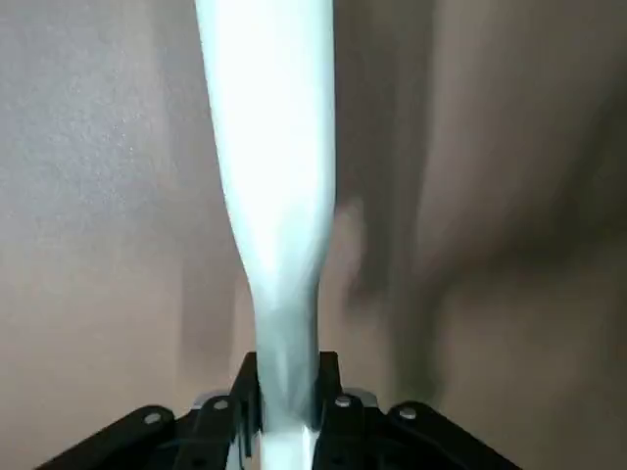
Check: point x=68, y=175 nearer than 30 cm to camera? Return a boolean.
True
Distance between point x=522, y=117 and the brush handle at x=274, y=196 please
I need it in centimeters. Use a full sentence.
A string stretched from point x=522, y=117 to the brush handle at x=274, y=196 would measure 12.6 cm.
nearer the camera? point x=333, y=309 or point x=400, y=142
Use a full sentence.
Comparing point x=333, y=309 with point x=400, y=142, the nearer to the camera is point x=400, y=142.
